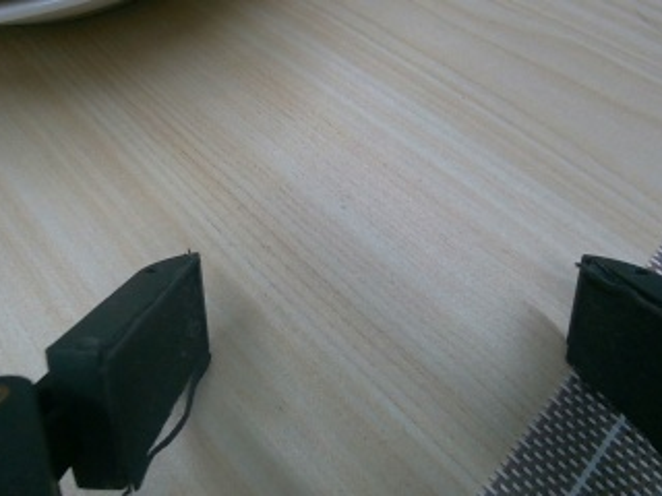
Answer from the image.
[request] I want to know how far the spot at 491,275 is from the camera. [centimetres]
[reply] 11.0
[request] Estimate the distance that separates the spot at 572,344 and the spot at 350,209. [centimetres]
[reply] 6.2
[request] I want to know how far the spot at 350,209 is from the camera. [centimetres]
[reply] 12.0
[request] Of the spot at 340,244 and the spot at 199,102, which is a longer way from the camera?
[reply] spot at 199,102
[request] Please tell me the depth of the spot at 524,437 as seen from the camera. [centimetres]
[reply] 9.2
